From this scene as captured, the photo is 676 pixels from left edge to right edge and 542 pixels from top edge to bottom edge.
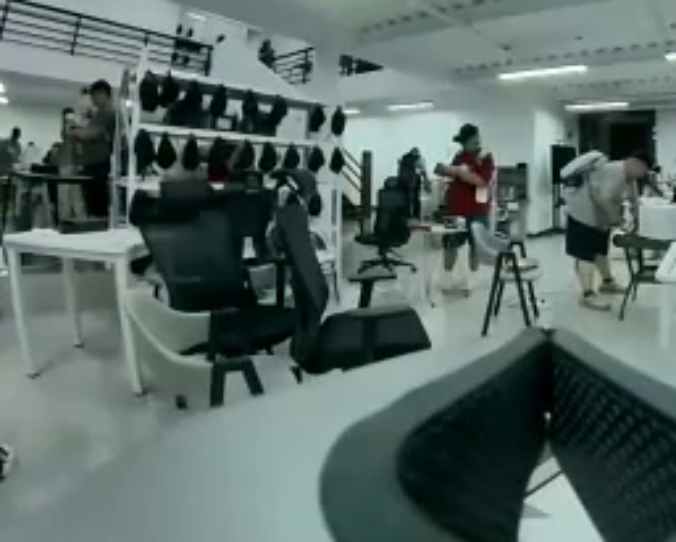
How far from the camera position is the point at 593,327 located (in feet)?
8.335

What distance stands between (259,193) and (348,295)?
144.7cm

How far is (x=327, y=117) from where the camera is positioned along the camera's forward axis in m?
3.959

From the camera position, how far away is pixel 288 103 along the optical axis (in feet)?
12.033

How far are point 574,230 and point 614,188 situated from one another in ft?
1.686

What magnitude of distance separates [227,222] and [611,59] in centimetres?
410.6

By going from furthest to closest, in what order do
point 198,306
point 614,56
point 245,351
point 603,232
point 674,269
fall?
point 614,56 > point 603,232 > point 198,306 > point 245,351 > point 674,269

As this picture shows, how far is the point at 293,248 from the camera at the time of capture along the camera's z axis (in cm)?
165.7

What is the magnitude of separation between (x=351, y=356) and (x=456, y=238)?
211.4 cm

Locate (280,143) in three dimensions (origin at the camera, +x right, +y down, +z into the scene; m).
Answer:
(-0.560, -1.097, 3.678)

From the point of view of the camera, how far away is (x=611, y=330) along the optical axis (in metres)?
2.419

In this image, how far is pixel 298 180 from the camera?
1.703 meters

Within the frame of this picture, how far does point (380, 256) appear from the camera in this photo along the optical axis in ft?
15.465

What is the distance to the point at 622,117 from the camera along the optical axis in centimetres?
341.1

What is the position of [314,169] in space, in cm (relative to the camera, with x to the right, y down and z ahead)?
(-25.8, -95.6, 400.8)

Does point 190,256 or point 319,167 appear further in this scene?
point 319,167

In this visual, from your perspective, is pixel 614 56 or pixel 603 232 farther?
pixel 614 56

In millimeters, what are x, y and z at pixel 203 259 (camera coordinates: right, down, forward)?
(-697, -42, 2286)

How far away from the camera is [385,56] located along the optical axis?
444.2 cm

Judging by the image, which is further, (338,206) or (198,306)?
(338,206)

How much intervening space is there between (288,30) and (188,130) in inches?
67.13

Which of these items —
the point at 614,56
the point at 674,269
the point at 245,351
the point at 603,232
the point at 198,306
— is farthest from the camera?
the point at 614,56

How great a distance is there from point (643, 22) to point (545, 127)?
1.743m
